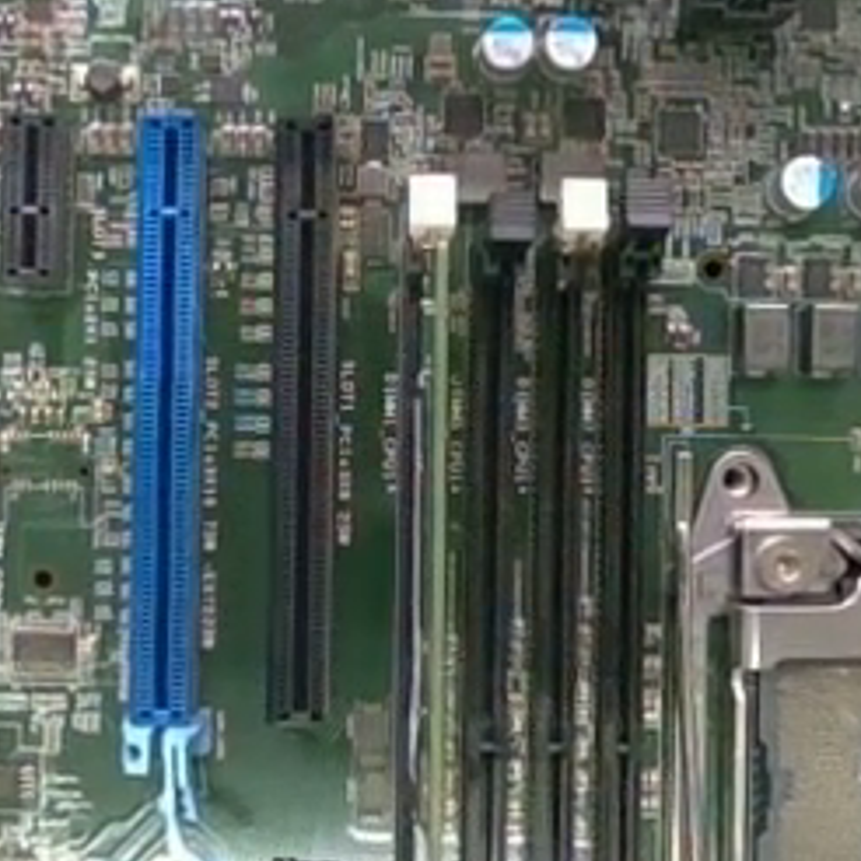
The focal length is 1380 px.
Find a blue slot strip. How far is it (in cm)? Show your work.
Location: (169, 152)
Edges: (160, 744), (168, 114)
Size in pixels = √((168 − 160)² + (744 − 114)²) = 630 px
True size ≈ 9.4 cm
Depth = focal length × true size ÷ size in pixels = 1380 × 9.4 ÷ 630 = 20.6 cm
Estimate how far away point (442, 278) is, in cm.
20.7
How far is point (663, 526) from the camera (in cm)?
21.4
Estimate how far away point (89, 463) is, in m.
0.214
